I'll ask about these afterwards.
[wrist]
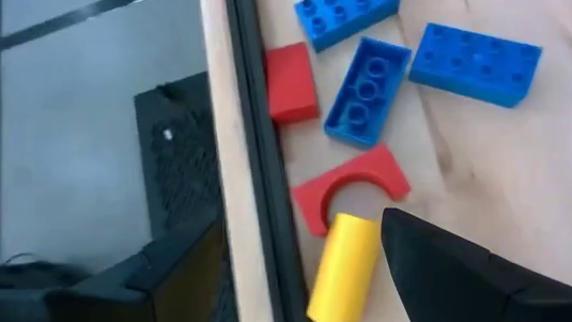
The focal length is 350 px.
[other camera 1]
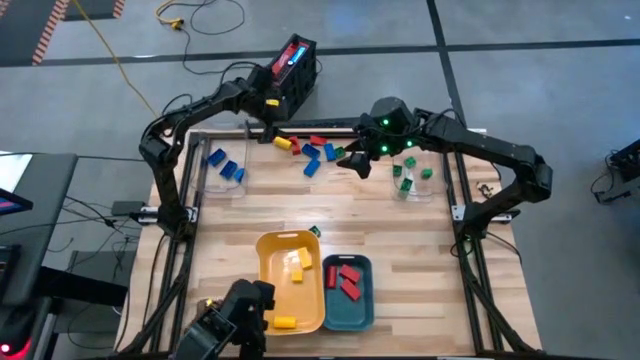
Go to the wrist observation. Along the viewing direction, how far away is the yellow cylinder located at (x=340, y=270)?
Approx. 18.8 centimeters.
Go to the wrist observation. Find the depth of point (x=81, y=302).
Approx. 3.9 centimeters.
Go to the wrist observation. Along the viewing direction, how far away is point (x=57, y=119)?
Approx. 134.5 centimeters.
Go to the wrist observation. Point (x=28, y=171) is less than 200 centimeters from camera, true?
Yes.
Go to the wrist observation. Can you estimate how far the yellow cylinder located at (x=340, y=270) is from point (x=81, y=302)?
Approx. 16.5 centimeters.
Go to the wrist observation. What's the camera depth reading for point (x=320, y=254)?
Approx. 21.8 centimeters.
